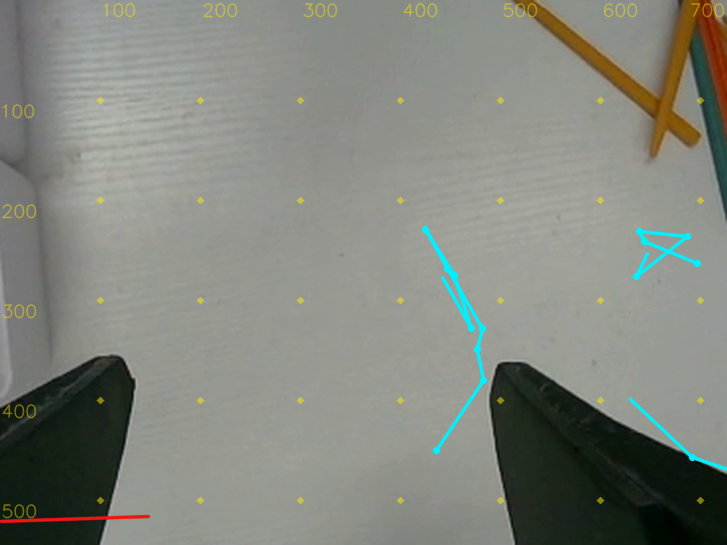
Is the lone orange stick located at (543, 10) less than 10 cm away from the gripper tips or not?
no
